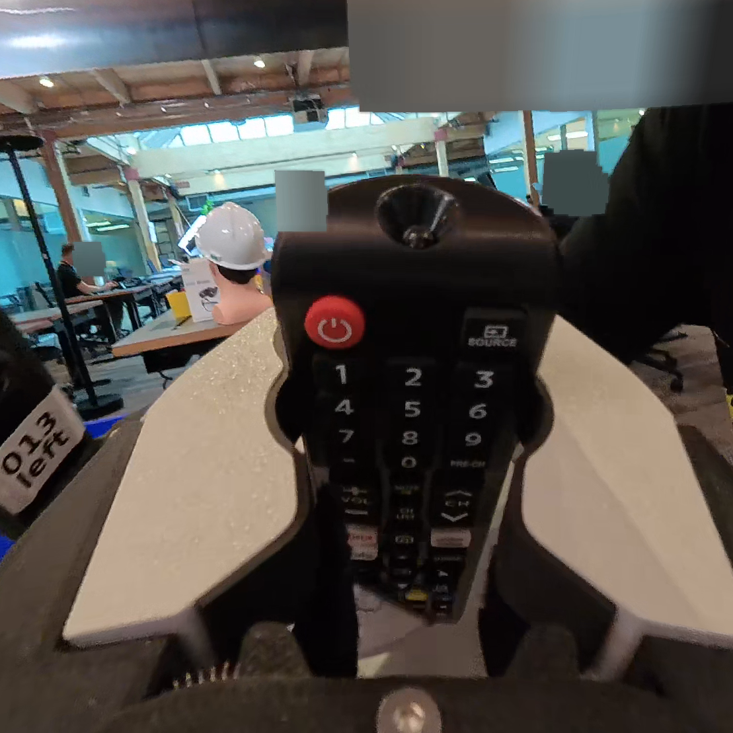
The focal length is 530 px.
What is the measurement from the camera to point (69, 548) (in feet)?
0.239

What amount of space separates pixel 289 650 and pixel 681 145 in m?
0.390

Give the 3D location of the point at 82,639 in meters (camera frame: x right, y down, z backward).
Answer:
(-0.031, 0.030, -0.063)

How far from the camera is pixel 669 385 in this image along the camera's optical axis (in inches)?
105.13

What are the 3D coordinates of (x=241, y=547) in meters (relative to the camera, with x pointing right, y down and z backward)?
(-0.016, 0.023, -0.071)

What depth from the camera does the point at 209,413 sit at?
0.094m

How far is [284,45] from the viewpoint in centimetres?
398.6

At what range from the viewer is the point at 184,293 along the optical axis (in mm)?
2201

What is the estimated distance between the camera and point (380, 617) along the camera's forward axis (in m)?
0.366

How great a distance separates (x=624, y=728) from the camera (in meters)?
0.047

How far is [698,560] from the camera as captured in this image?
0.065 m

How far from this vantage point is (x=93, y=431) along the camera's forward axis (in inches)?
22.41

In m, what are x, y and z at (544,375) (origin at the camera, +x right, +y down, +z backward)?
(0.034, 0.002, -0.098)
